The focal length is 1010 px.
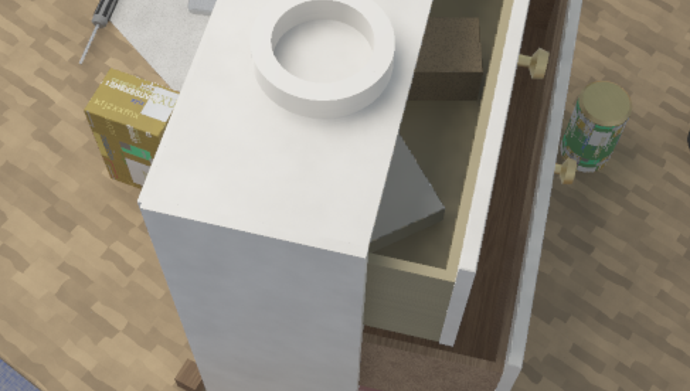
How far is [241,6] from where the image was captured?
0.78m

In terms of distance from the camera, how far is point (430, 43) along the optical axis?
909 mm

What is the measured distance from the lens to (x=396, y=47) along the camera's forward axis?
767mm

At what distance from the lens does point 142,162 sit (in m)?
1.20

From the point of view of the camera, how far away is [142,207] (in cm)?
70.0

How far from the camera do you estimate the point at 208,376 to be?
1.02m

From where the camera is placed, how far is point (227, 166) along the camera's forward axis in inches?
28.21
